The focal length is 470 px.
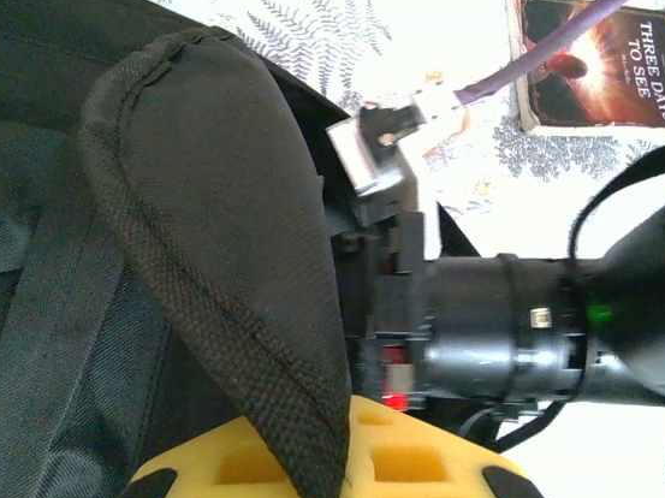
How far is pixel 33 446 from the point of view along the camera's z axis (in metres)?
0.21

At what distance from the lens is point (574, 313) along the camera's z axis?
6.45 inches

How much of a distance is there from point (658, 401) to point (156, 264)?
6.77 inches

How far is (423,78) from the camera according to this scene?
0.42 m

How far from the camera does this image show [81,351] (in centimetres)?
22.2

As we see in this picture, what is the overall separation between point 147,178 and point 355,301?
9.9cm

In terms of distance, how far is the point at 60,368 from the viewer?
0.22 m

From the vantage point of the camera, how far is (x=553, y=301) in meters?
0.17

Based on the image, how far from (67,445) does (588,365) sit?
0.737 feet

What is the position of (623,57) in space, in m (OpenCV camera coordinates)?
(0.290, -0.192, 0.469)

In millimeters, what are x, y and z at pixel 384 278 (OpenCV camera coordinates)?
(16, 9, 151)

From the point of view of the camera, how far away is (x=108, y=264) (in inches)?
9.12

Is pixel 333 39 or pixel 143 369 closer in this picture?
pixel 143 369

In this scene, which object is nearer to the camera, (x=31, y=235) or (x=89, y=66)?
(x=31, y=235)

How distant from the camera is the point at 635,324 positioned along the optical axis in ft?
0.45

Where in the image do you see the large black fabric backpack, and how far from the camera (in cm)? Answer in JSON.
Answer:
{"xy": [40, 256], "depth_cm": 22.4}

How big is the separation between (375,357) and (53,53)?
25.6 centimetres
